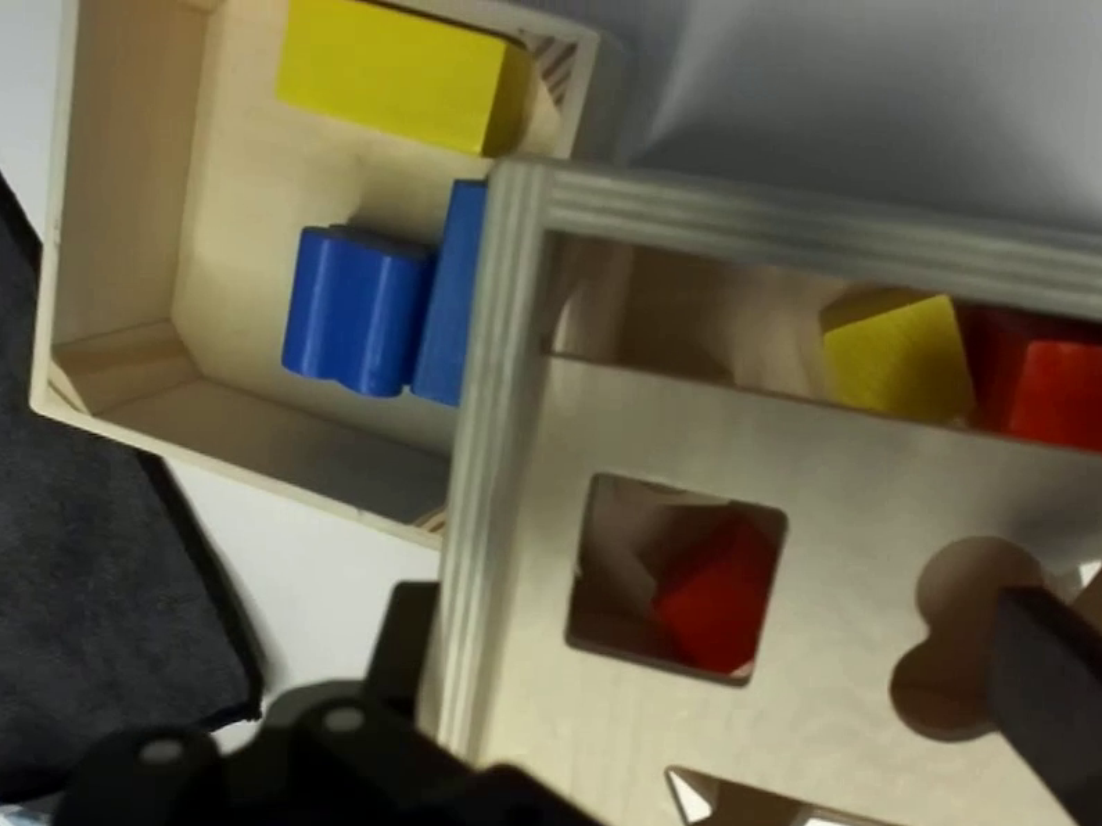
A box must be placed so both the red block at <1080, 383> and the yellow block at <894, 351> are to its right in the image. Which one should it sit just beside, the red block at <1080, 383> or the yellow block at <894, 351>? the yellow block
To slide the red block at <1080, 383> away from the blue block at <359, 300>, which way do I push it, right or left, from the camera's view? right
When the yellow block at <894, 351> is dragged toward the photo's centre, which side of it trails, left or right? right
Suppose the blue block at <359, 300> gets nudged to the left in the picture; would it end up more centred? no
